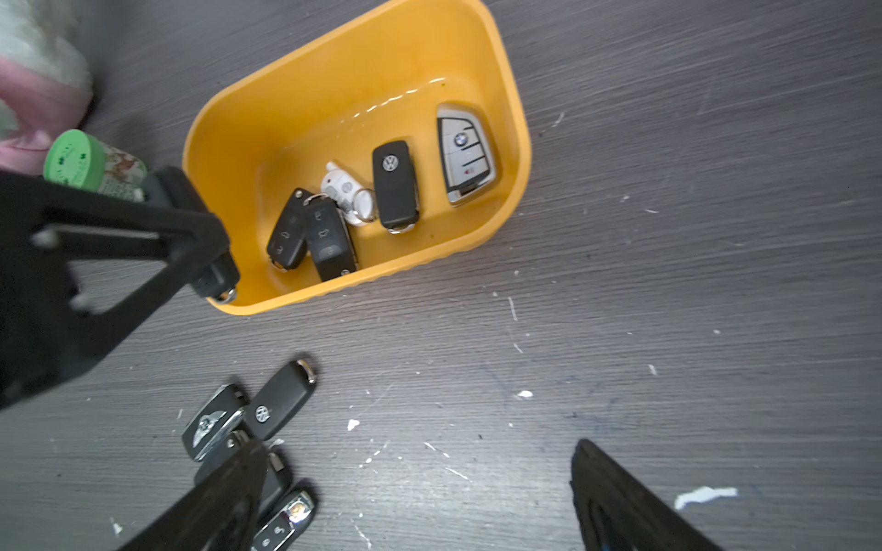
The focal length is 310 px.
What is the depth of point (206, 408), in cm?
27.4
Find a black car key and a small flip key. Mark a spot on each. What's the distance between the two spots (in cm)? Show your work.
Black car key: at (286, 391), depth ≈ 25.4 cm
Small flip key: at (329, 242), depth ≈ 24.2 cm
Gap in the image plane ≈ 12.0 cm
Depth gap = 25.4 - 24.2 = 1.2 cm
Total distance = √(gap in the image plane² + depth gap²) = √(12.0² + 1.2²) = 12.1 cm
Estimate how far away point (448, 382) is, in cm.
23.3
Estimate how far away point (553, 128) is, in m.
0.230
